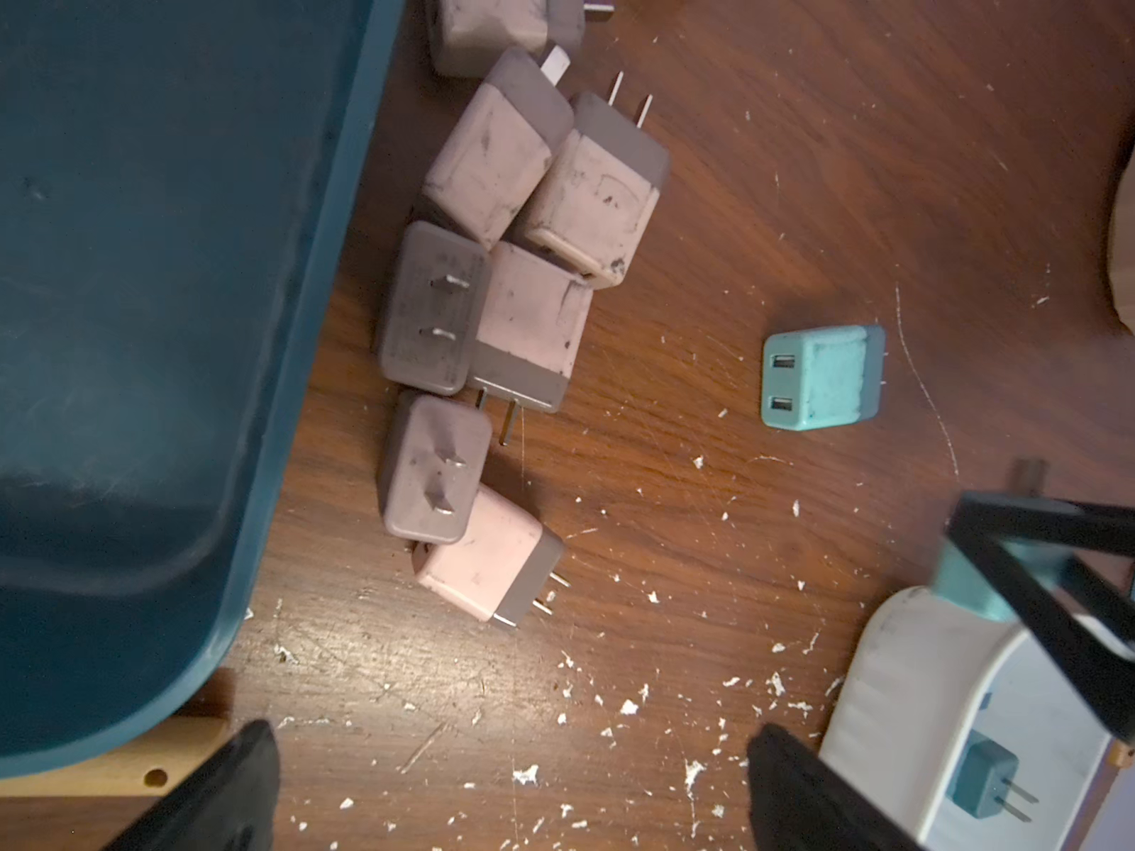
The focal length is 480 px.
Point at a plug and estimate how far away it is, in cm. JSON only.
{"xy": [442, 432], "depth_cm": 14.2}
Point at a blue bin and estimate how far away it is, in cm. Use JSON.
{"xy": [91, 167], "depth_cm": 13.9}
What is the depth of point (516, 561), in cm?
17.8
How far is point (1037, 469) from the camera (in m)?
0.325
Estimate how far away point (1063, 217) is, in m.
0.280
